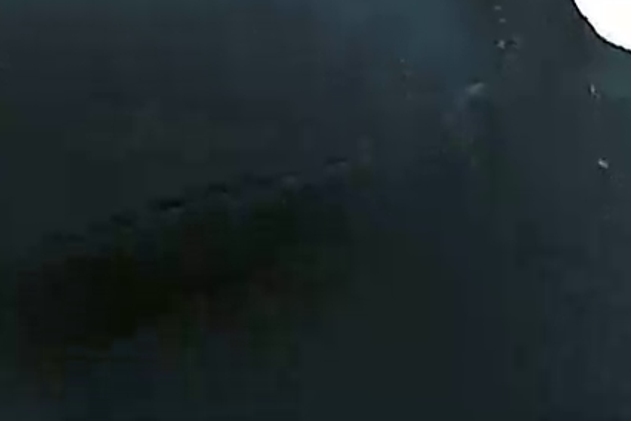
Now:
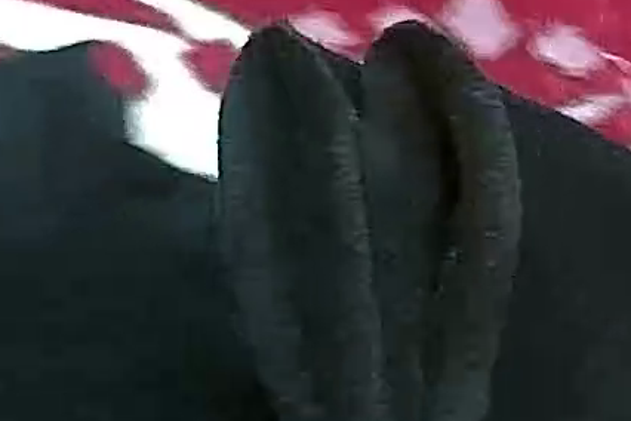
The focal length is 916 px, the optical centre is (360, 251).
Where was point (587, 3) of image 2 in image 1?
out of view
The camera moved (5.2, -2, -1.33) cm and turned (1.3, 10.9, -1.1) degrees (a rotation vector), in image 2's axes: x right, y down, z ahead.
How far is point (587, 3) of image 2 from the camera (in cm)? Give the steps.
In image 1: out of view, so can't triangulate
Estimated depth ≈ 31.1 cm
